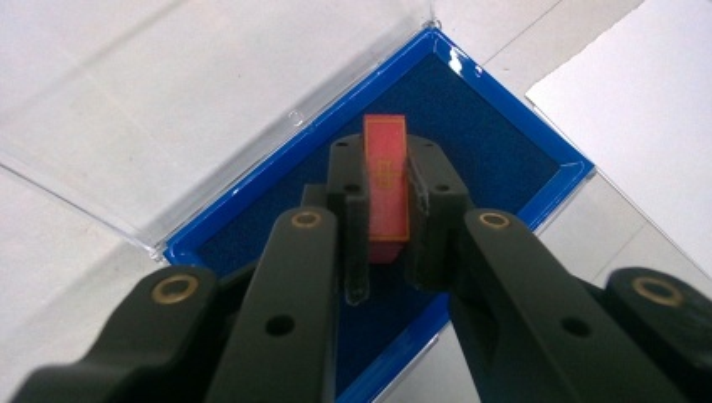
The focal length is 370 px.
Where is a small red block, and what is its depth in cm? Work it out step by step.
Pixel: (387, 188)
Endpoints: (384, 114), (388, 262)
Size in the image = sqrt((388 - 384)**2 + (262 - 114)**2) = 148 px
Actual size ~ 4.5 cm
Distance = focal length * actual size / size in the image = 370 * 4.5 / 148 = 11.2 cm
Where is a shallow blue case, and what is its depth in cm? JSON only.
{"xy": [494, 138], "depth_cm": 13.5}
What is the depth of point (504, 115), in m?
0.137
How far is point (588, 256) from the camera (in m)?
0.138
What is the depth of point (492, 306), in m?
0.066
